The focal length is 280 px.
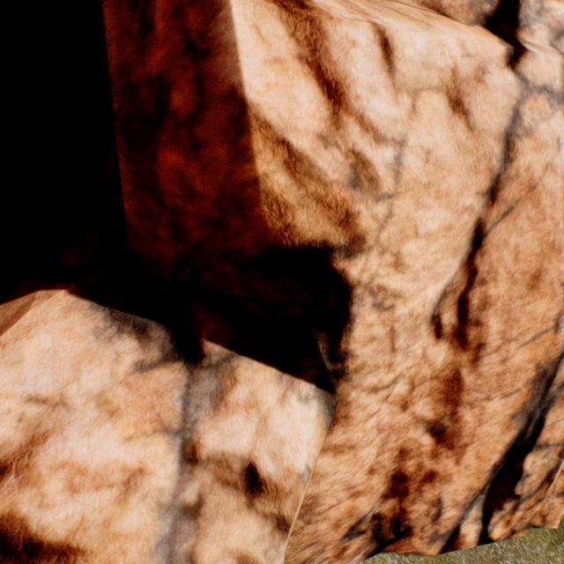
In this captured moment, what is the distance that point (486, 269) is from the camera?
3064 mm

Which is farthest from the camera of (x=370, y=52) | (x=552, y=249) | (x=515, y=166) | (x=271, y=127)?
(x=552, y=249)

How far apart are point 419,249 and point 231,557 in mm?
2610

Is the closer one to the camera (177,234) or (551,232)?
(177,234)

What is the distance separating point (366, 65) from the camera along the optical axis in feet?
6.54

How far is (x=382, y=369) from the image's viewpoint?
2.80 m

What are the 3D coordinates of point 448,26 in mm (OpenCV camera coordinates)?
(1481, -2274, 2514)

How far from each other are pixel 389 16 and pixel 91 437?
3805mm

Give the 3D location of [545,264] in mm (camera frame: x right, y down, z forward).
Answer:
(3095, -202, 3318)

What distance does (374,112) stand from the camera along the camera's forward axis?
2.03 m

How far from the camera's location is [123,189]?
2148 mm

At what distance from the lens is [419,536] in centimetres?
472

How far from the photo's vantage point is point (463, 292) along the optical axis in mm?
3035

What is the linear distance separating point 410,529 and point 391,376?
3.53m

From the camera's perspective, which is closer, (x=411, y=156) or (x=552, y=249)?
(x=411, y=156)

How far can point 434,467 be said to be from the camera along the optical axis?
13.5ft

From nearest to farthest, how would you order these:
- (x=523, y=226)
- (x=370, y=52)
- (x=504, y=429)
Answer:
1. (x=370, y=52)
2. (x=523, y=226)
3. (x=504, y=429)

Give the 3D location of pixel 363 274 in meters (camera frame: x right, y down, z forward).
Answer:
(0.65, -0.06, 2.25)

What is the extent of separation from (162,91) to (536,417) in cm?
648

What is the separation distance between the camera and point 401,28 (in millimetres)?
2115

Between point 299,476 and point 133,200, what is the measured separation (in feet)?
7.97

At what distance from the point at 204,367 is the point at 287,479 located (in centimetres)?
102
